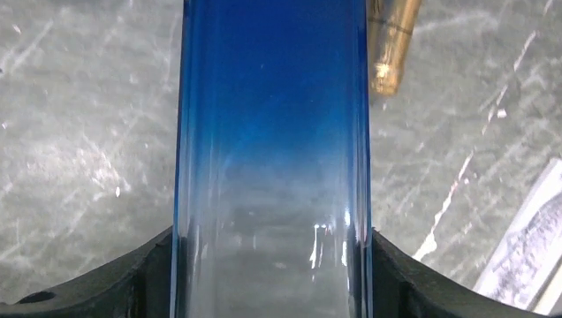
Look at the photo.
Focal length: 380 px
Q1. how far between the surface at (378, 24) and the surface at (125, 9)
Report lengths in mm. Roughly is fine.
A1. 143

Q2. Is the surface at (125, 9) in excess of 400 mm from the lens? Yes or no?
A2. No

Q3. Give me the range from the camera to the surface at (183, 223). Report lengths in mm. Roughly is fine.
A3. 111

Q4. Looking at this photo, would you say the surface at (428, 293) is nearer to the camera than the surface at (356, 104)? Yes or no?
A4. Yes

Q5. In terms of depth, which comes first from the camera: the surface at (209, 227) or the surface at (378, 24)?
A5. surface at (209, 227)

